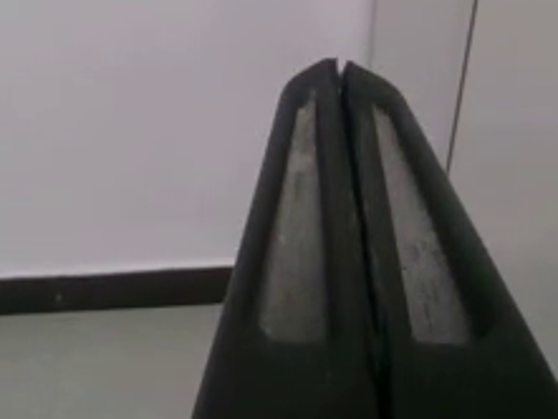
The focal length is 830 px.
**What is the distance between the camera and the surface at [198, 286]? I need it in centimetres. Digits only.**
104.7

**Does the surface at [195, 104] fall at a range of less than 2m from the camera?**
Yes.

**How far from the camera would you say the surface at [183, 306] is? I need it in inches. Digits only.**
42.1

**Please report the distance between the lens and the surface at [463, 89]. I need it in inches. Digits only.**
21.1

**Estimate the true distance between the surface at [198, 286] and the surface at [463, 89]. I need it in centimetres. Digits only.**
58.5

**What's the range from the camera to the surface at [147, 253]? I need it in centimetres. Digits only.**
102.1

